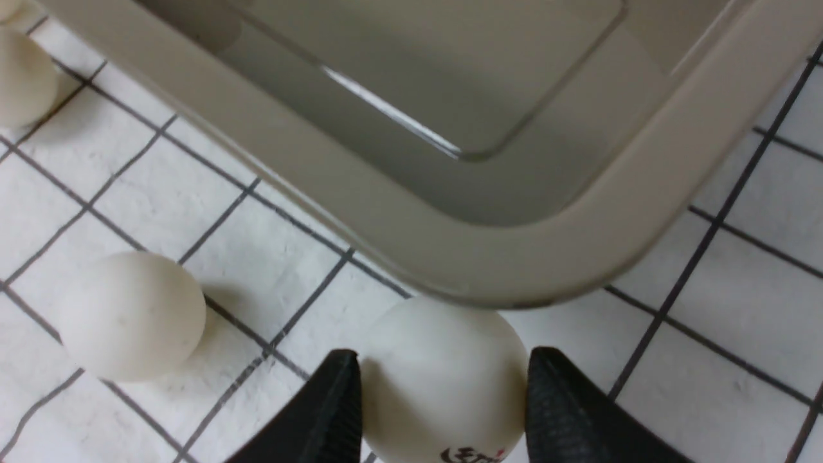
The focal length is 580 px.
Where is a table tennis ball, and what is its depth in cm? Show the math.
Location: (132, 304)
Edge pixels: (131, 252), (131, 381)
Size in the image = 381 - 252 = 129 px
Physical size ≈ 3.8 cm
Distance = focal length × physical size / size in the image = 580 × 3.8 / 129 = 17.1 cm
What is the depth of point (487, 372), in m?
0.111
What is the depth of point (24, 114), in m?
0.230
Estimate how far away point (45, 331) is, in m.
0.203
